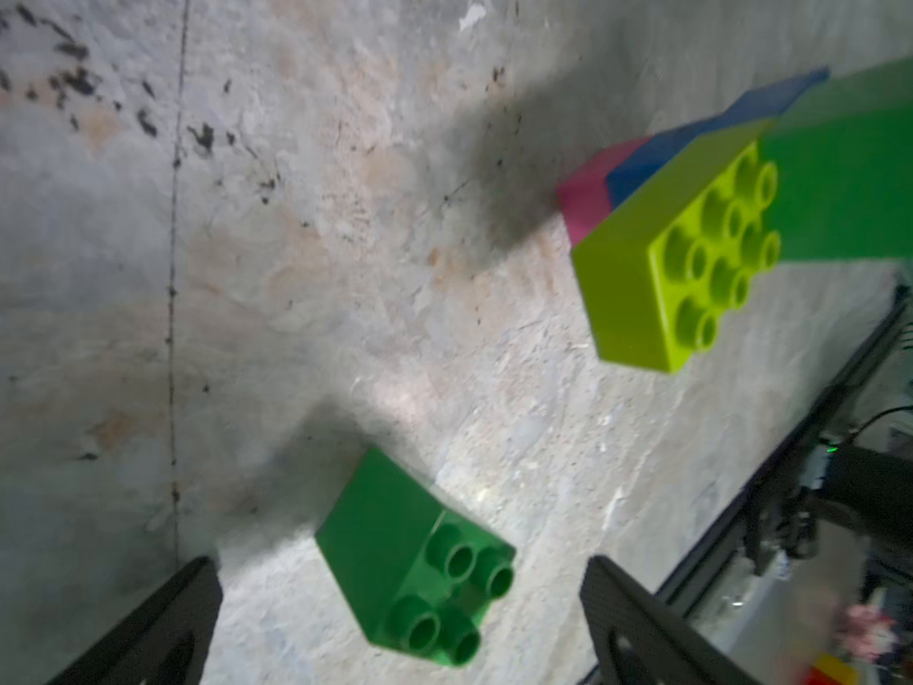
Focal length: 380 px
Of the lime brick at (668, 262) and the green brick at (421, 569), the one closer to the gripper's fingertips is the green brick.
